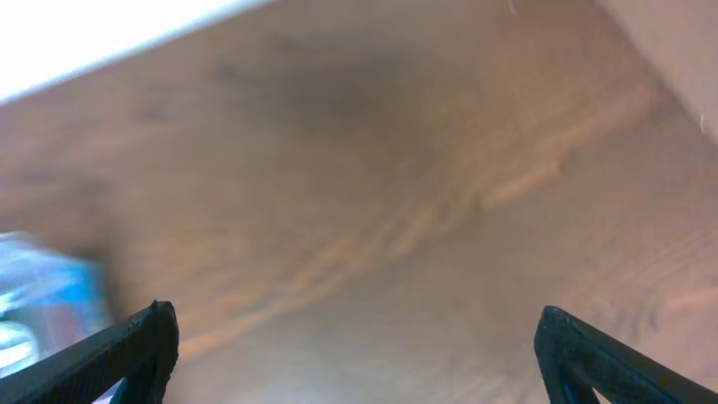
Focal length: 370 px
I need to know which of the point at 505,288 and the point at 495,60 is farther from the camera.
The point at 495,60
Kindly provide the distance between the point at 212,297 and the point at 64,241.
About 16.5 cm
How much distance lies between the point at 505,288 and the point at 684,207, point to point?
About 22.1 cm
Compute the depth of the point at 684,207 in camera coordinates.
About 38.7 cm
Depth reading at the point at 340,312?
About 35.4 cm
